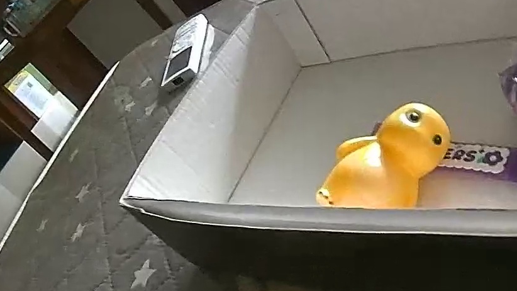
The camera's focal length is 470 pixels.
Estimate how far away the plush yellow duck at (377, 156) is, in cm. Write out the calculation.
Actual size ~ 3.8 cm
Edge pixels: (348, 140), (418, 180)
Size in pixels = sqrt((418 - 348)**2 + (180 - 140)**2) = 81 px
Depth = focal length * actual size / size in pixels = 470 * 3.8 / 81 = 22.0 cm
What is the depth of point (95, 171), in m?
0.514
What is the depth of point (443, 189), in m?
0.213
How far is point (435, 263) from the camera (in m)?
0.145
